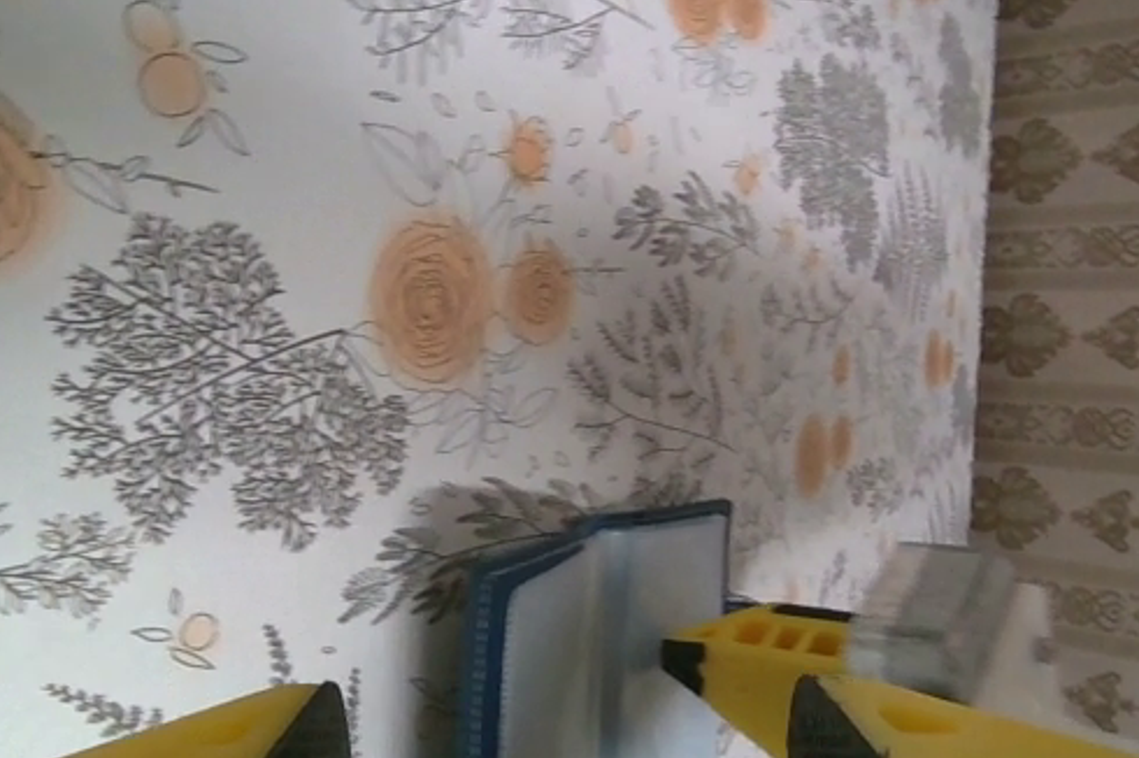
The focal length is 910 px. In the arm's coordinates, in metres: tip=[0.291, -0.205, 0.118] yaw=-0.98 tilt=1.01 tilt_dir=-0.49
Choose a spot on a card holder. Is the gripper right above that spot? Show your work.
Card holder: pixel (500, 738)
Where the gripper would land: (76, 579)
Gap right in the picture ≈ 0.092 m
Gap up in the picture ≈ -0.057 m
Picture right, in the arm's axes = (cos(yaw), sin(yaw)) = (cos(-0.98), sin(-0.98)) = (0.557, -0.830)
Picture up, in the arm's axes = (-sin(yaw), cos(yaw)) = (0.830, 0.557)
Move = gap right × picture right + gap up × picture up = 0.092 × (0.557, -0.830) + (-0.057) × (0.830, 0.557) = (0.004, -0.108) m
Goal = tip + move = (0.291, -0.205) + (0.004, -0.108) = (0.295, -0.313) m
Length of the move = √(0.004² + (-0.108)²) = 0.108 m
Lined up (within 0.02 m)? 0.108 ≥ 0.02, so no
